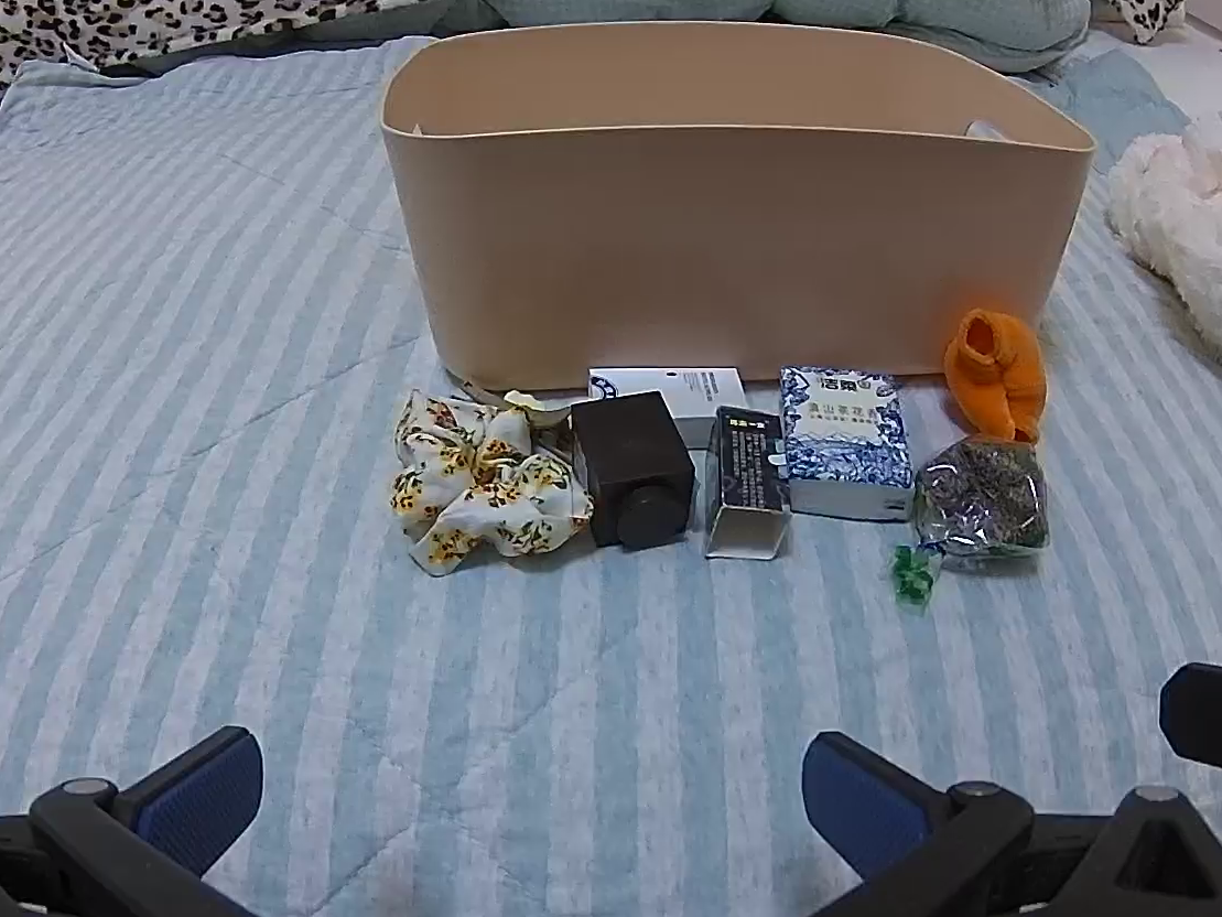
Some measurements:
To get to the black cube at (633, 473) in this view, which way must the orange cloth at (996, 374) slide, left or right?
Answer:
left
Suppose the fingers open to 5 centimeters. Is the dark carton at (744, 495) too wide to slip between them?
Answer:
no
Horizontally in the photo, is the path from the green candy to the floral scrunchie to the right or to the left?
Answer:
left
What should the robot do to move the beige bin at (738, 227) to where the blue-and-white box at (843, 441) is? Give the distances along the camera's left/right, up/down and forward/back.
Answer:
right 3.7 centimeters, down 7.4 centimeters, forward 0.8 centimeters
